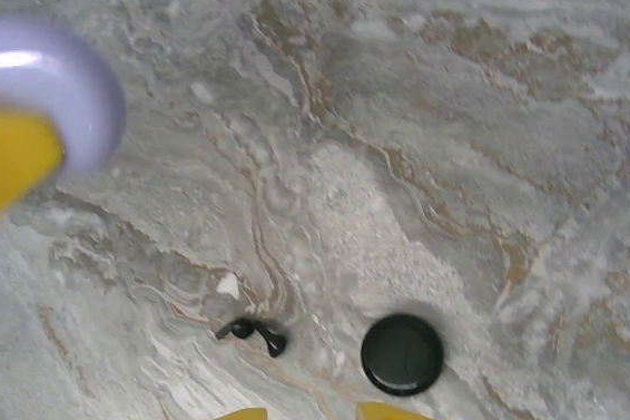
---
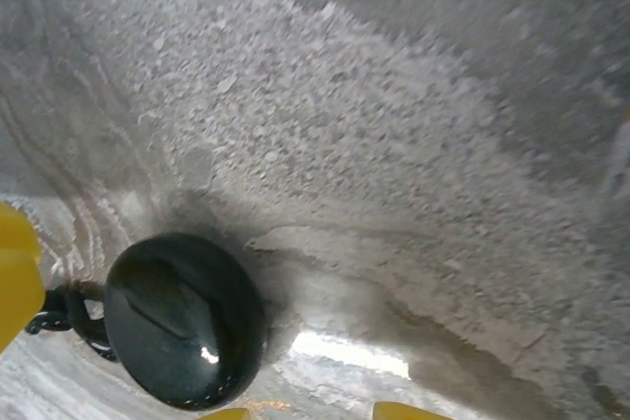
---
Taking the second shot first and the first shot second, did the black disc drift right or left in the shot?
right

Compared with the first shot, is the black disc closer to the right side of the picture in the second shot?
no

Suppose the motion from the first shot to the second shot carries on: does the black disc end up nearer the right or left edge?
left

